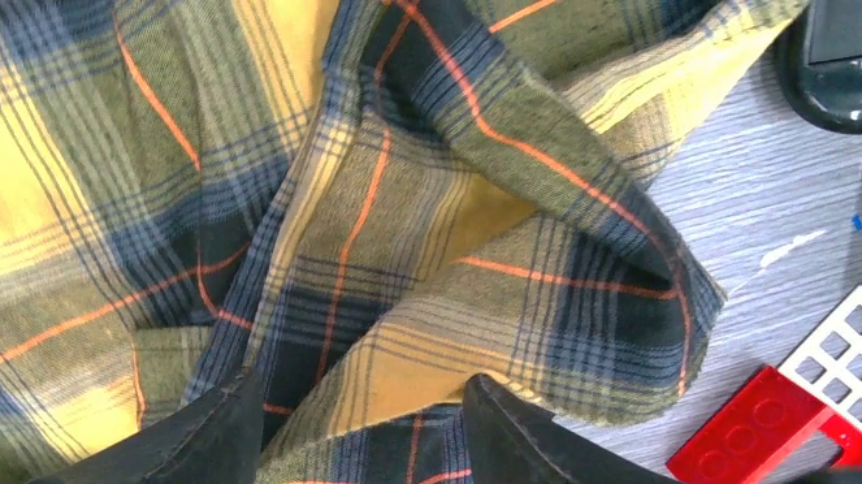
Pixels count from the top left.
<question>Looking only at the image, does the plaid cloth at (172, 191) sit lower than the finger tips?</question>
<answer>No.</answer>
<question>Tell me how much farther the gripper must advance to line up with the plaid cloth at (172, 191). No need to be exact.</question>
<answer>2 inches.</answer>
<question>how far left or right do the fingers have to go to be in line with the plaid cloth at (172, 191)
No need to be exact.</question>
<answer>2 inches to the left.</answer>
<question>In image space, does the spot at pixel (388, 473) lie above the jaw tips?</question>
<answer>No.</answer>
